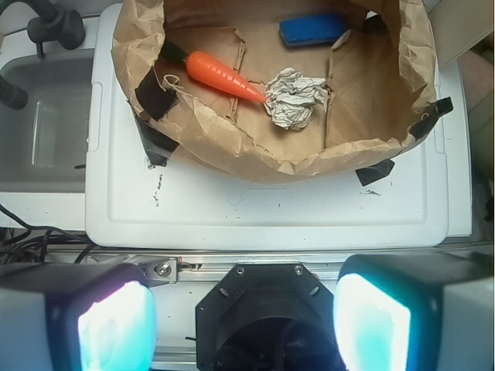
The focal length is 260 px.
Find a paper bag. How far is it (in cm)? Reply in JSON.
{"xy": [379, 71], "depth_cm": 27.8}
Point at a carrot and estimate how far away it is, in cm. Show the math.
Position in the image: (205, 69)
Edge pixels: (186, 58), (265, 98)
Span in pixels = sqrt((265 - 186)**2 + (98 - 58)**2) = 89 px
True span ~ 9.7 cm
Distance from the camera = focal length * true span / span in pixels = 260 * 9.7 / 89 = 28.3 cm
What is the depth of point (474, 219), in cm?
27.7
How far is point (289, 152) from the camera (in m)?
0.287
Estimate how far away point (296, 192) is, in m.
0.283
